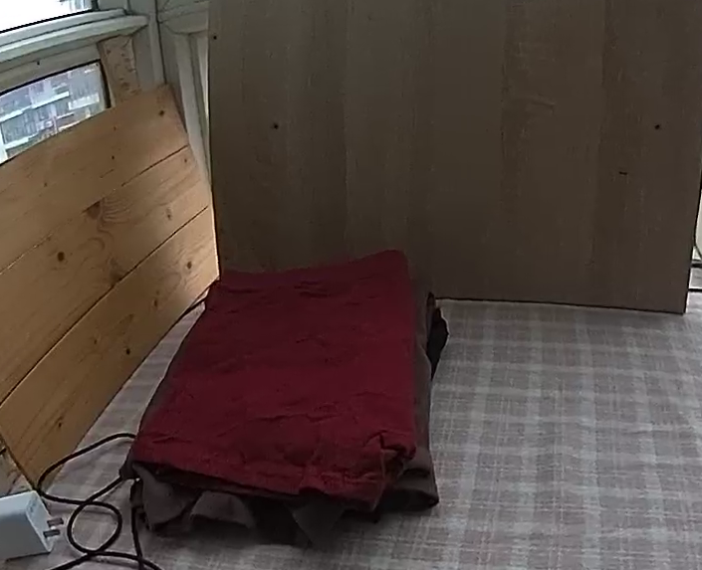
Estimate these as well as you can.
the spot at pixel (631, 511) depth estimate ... 35.6 centimetres
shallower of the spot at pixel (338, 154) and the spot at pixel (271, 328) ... the spot at pixel (271, 328)
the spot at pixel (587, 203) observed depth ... 58.2 centimetres
